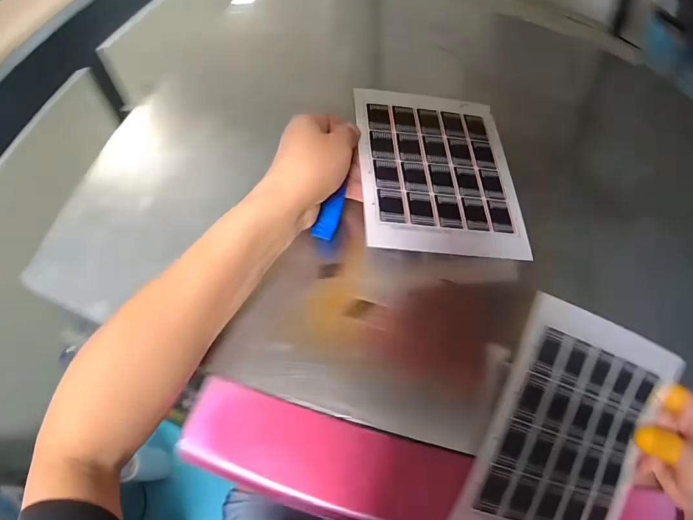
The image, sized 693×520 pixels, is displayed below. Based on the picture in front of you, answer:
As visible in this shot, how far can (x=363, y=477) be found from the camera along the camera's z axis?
0.256m

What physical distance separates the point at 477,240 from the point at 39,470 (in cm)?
36.9

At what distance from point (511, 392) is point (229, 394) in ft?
0.680

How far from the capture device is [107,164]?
397 millimetres

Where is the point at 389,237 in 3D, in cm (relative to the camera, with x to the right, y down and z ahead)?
(3.3, -1.7, 30.3)

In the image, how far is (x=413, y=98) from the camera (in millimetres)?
383

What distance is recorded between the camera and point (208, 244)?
0.247 meters

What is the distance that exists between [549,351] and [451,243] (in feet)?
0.380

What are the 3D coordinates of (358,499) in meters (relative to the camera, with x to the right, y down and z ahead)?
(0.018, 0.172, 0.249)

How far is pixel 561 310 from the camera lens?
257 mm

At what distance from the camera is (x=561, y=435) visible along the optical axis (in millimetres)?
242

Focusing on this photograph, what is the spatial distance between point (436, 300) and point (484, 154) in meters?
0.159

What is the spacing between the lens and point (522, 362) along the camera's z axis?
10.07 inches

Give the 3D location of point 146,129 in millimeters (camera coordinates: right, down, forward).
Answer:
(-258, -178, 456)

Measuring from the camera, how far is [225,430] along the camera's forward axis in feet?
0.862

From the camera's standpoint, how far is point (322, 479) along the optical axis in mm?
254
